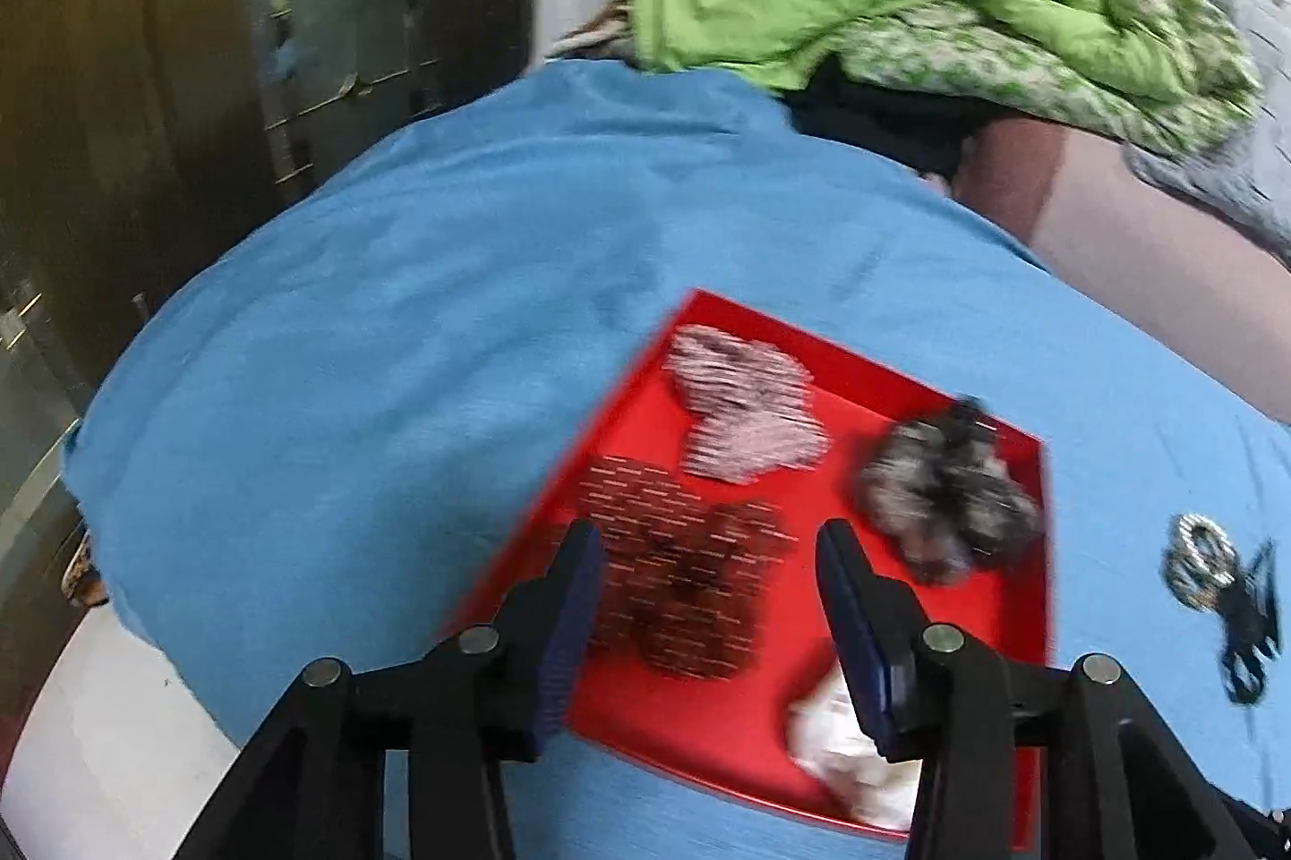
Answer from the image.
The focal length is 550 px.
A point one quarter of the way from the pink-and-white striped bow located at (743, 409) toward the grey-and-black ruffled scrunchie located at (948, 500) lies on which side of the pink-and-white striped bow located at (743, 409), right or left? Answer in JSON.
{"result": "right"}

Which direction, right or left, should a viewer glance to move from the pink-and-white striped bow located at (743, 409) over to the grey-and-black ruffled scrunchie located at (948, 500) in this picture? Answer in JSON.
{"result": "right"}

